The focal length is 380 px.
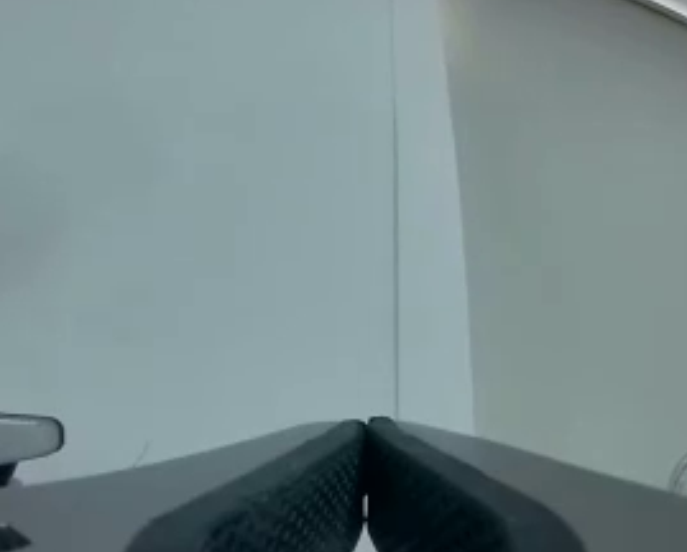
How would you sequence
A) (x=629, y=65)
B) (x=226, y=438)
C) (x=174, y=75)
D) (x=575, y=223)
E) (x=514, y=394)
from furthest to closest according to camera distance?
(x=629, y=65)
(x=575, y=223)
(x=514, y=394)
(x=174, y=75)
(x=226, y=438)

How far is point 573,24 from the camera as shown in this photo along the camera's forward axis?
100.1 cm

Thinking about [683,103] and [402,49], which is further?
[683,103]

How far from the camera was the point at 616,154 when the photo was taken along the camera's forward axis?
86.5 cm

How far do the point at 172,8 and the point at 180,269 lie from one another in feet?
1.652

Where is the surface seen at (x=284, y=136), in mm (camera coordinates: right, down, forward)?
(-85, -197, 524)

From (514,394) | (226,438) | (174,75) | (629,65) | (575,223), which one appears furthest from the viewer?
(629,65)

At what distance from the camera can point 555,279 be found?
735 mm

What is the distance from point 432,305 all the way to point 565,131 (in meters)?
0.712

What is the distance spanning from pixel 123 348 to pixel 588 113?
1.169m

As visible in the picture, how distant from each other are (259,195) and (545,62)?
95.1 cm

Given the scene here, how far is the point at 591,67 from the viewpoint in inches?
37.44

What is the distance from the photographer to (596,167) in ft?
2.760

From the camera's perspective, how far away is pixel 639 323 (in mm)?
749

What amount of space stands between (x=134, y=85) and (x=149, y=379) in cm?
44.0

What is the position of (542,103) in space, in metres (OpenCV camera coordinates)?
(0.520, -0.440, 0.868)

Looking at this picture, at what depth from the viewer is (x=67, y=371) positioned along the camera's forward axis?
408 mm

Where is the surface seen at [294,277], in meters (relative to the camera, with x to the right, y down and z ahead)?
(-0.060, 0.002, 0.473)

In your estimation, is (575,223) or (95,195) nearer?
(95,195)

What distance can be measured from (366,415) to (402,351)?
0.282 feet

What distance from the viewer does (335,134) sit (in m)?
0.535

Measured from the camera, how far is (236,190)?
1.621ft
